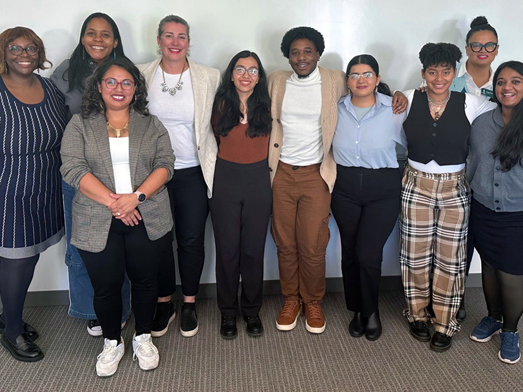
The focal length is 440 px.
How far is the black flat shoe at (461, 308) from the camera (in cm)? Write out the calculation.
Edge pixels: (464, 295), (456, 318)
Physical span across the line of sight ≈ 16.3 cm
Span in the image = √((464 − 456)² + (318 − 295)²) = 24 px
Distance = focal length × physical span / span in the image = 440 × 16.3 / 24 = 298.8 cm
